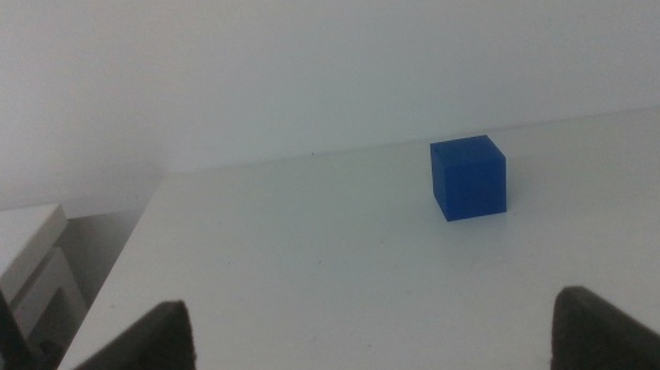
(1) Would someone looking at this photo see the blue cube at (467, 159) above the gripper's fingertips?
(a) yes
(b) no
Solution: a
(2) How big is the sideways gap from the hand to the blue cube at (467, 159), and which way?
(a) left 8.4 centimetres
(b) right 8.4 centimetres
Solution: b
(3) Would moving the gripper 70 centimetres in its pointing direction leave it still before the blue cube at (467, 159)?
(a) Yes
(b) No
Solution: b
